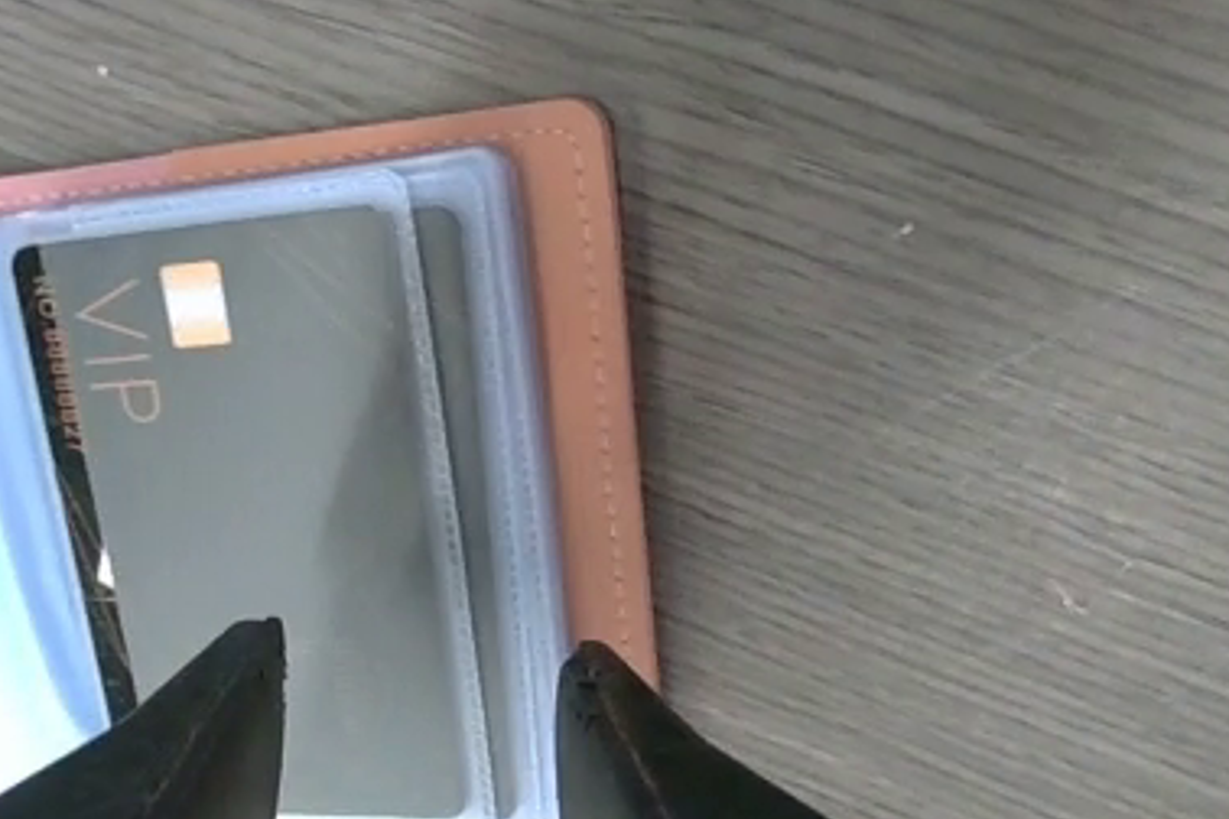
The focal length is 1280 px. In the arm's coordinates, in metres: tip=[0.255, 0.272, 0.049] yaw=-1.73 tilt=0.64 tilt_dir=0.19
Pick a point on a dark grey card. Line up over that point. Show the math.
Dark grey card: pixel (274, 495)
Spot straight below the gripper: (461, 595)
Offset right in the picture ≈ -0.025 m
Offset up in the picture ≈ 0.012 m
Picture right, in the arm's axes = (cos(yaw), sin(yaw)) = (cos(-1.73), sin(-1.73)) = (-0.159, -0.987)
Picture up, in the arm's axes = (-sin(yaw), cos(yaw)) = (0.987, -0.159)
Move = offset right · picture right + offset up · picture up = -0.025 · (-0.159, -0.987) + 0.012 · (0.987, -0.159) = (0.016, 0.023) m
Target = tip + move = (0.255, 0.272) + (0.016, 0.023) = (0.271, 0.295) m
Distance to move = √(0.016² + 0.023²) = 0.028 m
Lined up to begin with (within 0.02 m)? 0.028 ≥ 0.02, so no
